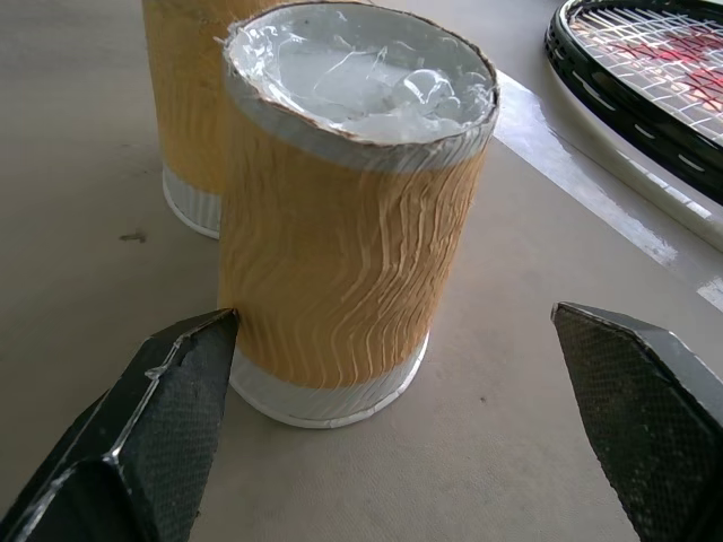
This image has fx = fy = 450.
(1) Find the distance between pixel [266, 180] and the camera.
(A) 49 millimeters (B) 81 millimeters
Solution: (B) 81 millimeters
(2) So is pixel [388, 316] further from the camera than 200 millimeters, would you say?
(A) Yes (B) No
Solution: (B) No
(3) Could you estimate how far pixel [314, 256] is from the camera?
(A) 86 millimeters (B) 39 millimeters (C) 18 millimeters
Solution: (A) 86 millimeters
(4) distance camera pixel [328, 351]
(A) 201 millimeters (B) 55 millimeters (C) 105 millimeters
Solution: (C) 105 millimeters
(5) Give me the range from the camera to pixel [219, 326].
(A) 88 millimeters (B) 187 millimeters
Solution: (A) 88 millimeters
